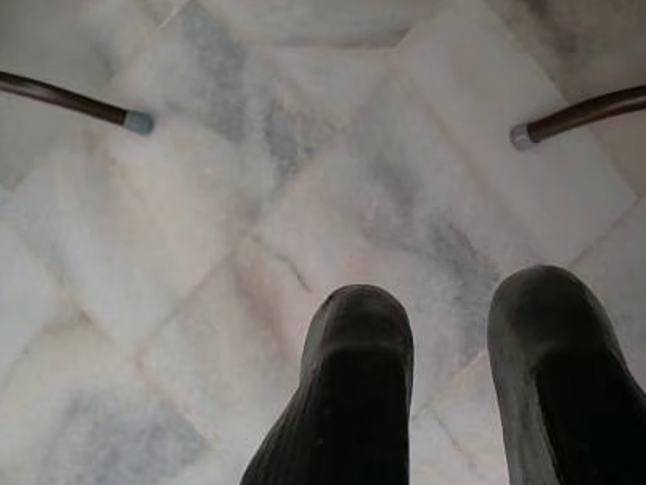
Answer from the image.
Camera-to-point [283, 252] range? Answer in centimeters. Answer: around 70.5 centimeters
Need to know the nearer one: point [582, 233] or point [39, 185]. Answer: point [582, 233]
Estimate the camera's range to point [301, 222]. Answer in centimeters. Answer: around 70.4 centimeters
If I'm looking through this camera, how far away is point [163, 264]? Answer in centimeters. Answer: around 74.8 centimeters
How far would I have to move to get from point [582, 233] to point [110, 268] in a straight line? Answer in centimeters. Answer: around 51.6 centimeters
distance from point [283, 252] to point [301, 222]? Answer in centimeters. Answer: around 3.7 centimeters
In this picture, how far from the camera is point [110, 268]? Answer in centimeters. Answer: around 77.0 centimeters
